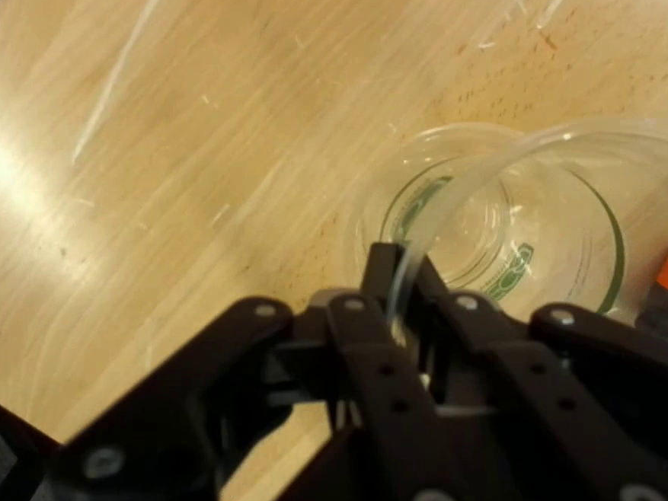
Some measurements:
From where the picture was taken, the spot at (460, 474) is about 7.2 centimeters away.
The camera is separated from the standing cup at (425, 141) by 29.1 centimeters.
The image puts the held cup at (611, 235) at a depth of 29.9 centimeters.
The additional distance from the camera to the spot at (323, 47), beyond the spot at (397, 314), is 14.4 centimeters.
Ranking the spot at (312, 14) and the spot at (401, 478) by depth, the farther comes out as the spot at (312, 14).
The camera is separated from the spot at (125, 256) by 30.4 centimeters.
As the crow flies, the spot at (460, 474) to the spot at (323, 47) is 24.6 centimeters.
